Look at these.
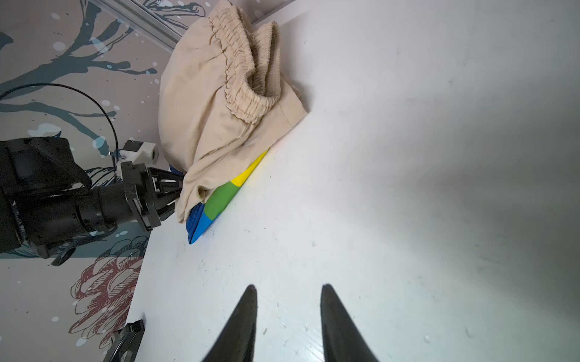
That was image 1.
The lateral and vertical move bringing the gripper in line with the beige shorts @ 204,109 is 11.1 centimeters left and 4.1 centimeters up.
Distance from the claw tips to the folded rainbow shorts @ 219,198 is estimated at 23.3 centimeters.
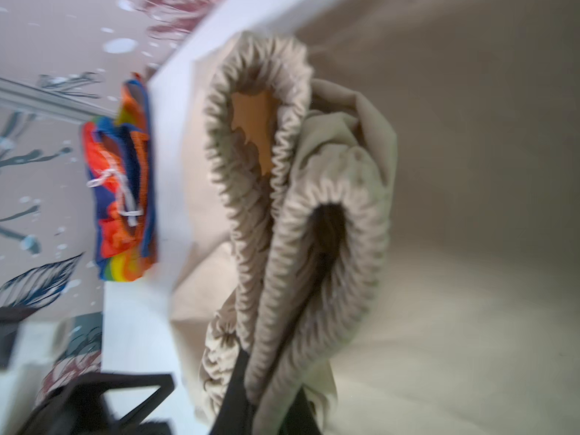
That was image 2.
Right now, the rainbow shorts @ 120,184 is 38.5 centimeters from the gripper tips.
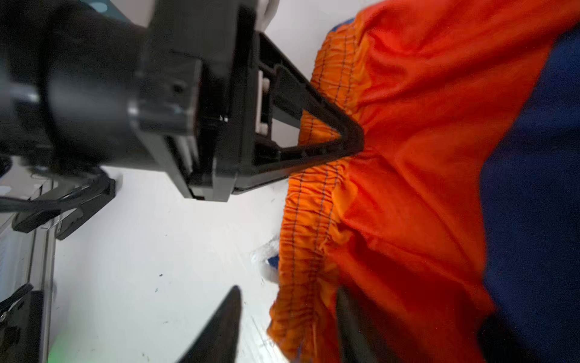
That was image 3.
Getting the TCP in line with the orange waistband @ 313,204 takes 1.5 centimeters right and 2.3 centimeters up.
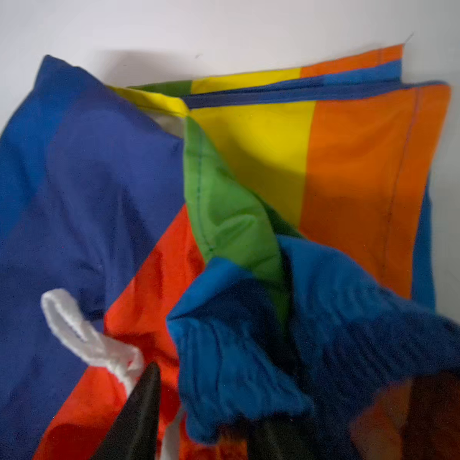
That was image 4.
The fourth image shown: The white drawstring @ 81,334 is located 5.5 centimeters from the end effector's fingertips.
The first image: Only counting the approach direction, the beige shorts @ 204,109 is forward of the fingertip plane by 22.6 centimeters.
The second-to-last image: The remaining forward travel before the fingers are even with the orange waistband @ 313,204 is 3.6 centimeters.
